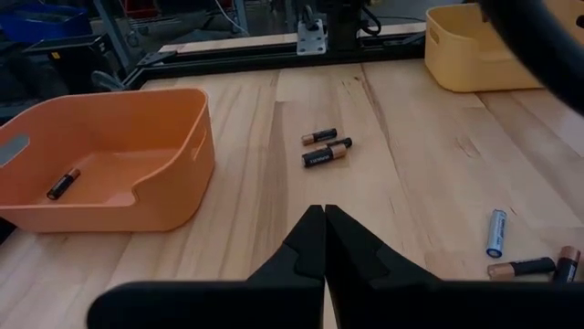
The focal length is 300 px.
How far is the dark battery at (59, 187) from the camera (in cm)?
30.8
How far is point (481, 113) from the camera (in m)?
0.36
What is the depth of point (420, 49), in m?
0.49
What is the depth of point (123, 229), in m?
0.27
